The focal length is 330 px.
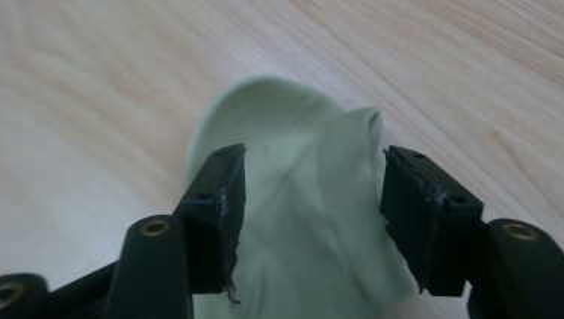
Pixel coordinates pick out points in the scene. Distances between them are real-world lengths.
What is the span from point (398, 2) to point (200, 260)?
0.505 feet

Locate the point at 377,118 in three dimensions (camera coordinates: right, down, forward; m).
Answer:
(0.033, -0.014, 0.115)

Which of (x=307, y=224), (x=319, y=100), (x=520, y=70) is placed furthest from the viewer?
(x=520, y=70)

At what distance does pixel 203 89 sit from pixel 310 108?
0.052m

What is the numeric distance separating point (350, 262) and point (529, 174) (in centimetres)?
9.0

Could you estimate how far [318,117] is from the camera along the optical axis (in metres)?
0.126

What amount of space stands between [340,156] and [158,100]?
3.39 inches

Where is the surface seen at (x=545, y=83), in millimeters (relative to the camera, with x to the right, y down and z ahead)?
(118, -34, 145)

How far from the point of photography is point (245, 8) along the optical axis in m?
0.162

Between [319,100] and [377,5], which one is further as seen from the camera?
[377,5]

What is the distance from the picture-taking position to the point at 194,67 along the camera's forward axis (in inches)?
5.93

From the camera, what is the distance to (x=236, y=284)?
0.098m

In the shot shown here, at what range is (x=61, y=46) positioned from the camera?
0.156 m

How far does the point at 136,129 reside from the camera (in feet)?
0.462

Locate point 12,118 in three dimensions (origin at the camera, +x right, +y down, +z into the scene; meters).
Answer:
(-0.118, -0.018, 0.143)

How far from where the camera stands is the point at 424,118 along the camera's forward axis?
0.140 meters

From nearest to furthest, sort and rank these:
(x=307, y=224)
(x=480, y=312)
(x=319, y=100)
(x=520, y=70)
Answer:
(x=480, y=312), (x=307, y=224), (x=319, y=100), (x=520, y=70)

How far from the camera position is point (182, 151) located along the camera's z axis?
0.446ft

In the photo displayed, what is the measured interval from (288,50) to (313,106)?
0.042 m

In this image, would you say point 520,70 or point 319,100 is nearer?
point 319,100

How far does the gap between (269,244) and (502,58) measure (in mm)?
137

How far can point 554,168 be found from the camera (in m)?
0.132

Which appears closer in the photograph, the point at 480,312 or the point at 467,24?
the point at 480,312
